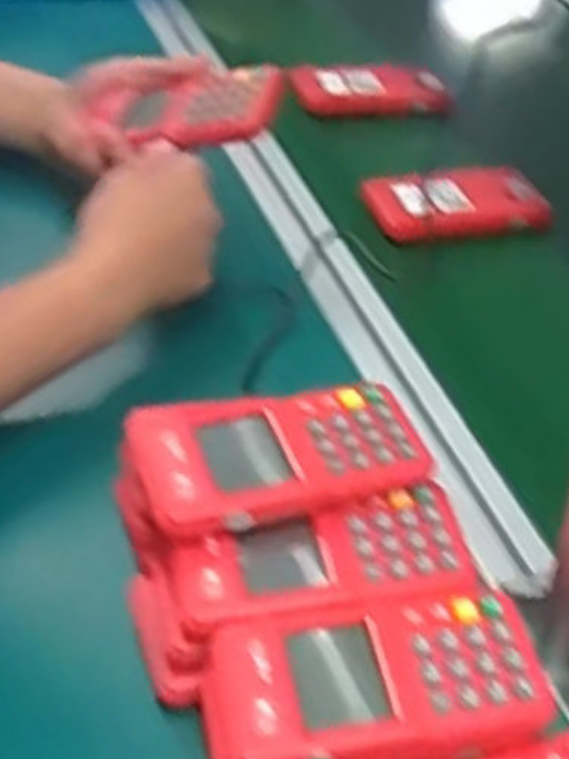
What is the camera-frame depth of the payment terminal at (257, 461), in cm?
55.3
